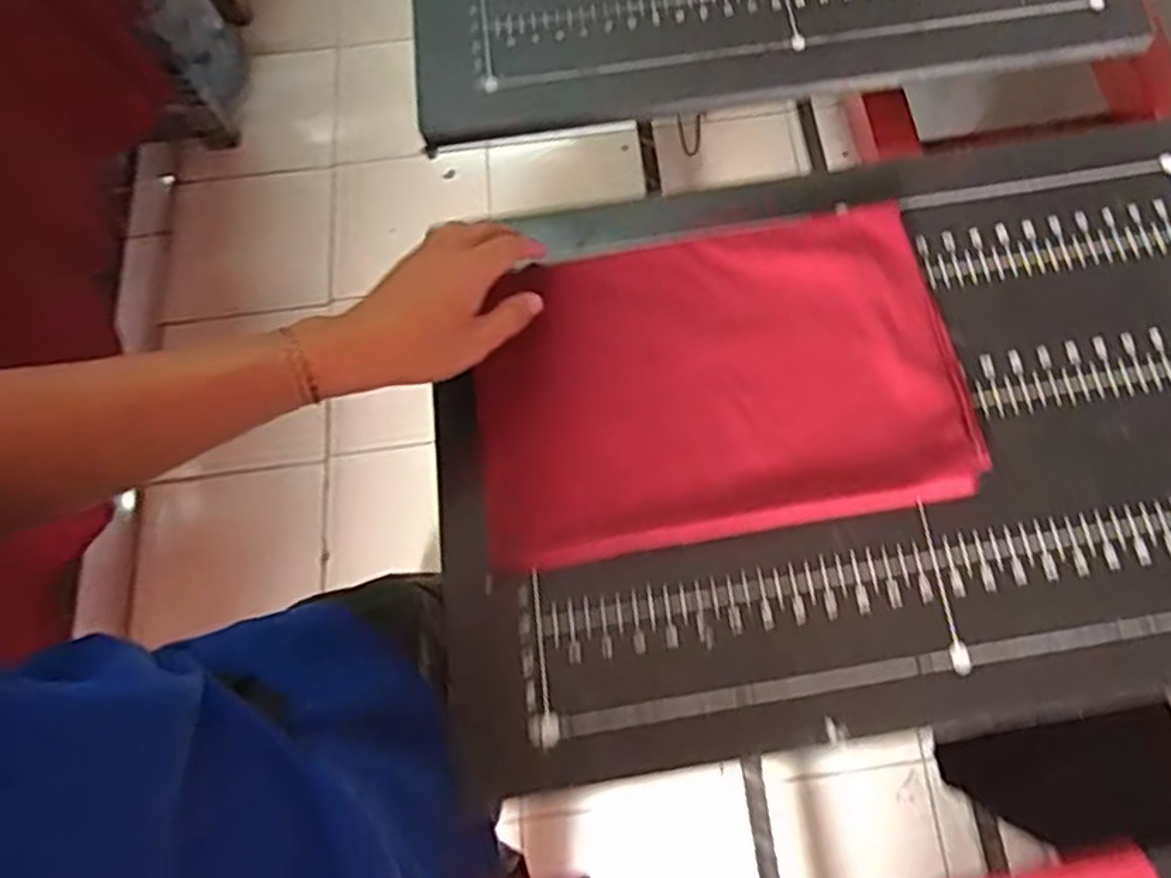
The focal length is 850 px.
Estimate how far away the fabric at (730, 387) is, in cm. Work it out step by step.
Edge pixels: (478, 436), (957, 354)
Real span ≈ 33.1 cm
Span in the image = √((957 - 478)² + (436 - 354)²) = 486 px
Distance = focal length · real span / span in the image = 850 · 33.1 / 486 = 57.9 cm
